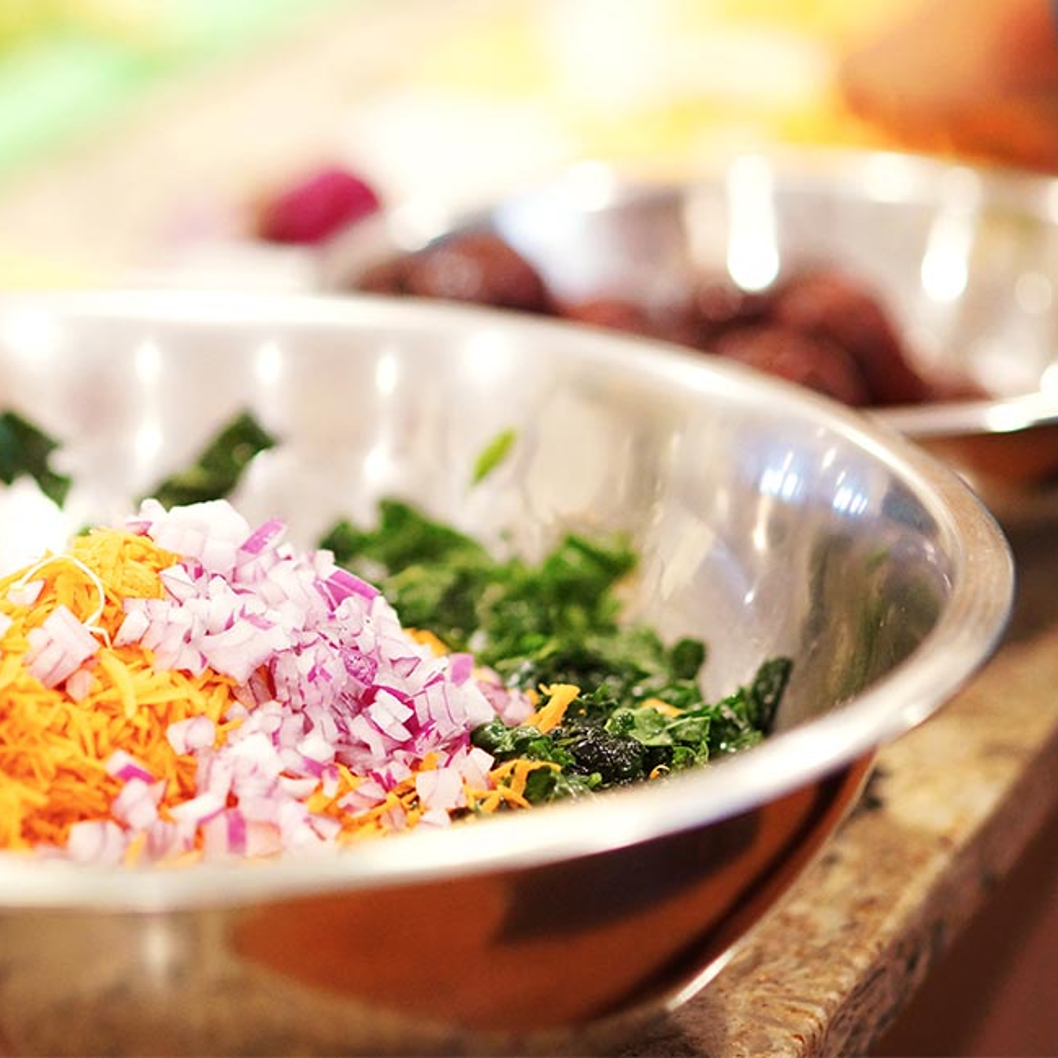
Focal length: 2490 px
What's the distance from my viewpoint to the brown round food located at (851,331)?
[1] 145.9 centimeters
[2] 71.2 centimeters
[3] 34.7 centimeters
Answer: 2
